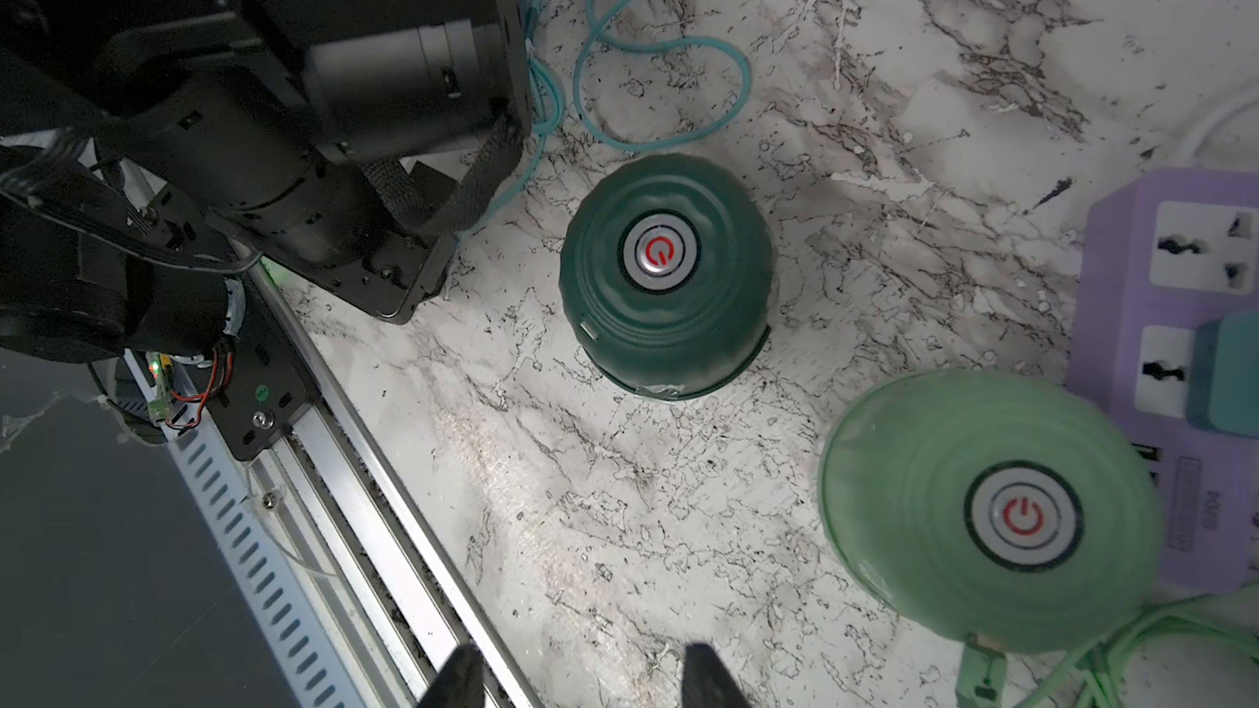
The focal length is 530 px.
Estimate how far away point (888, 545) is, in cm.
16.4
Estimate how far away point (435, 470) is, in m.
0.323
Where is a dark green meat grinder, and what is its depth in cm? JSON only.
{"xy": [663, 282], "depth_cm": 18.2}
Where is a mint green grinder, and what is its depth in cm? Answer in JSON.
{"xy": [993, 508], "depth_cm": 15.5}
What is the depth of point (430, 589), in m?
0.320
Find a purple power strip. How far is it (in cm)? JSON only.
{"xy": [1190, 198], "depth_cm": 21.9}
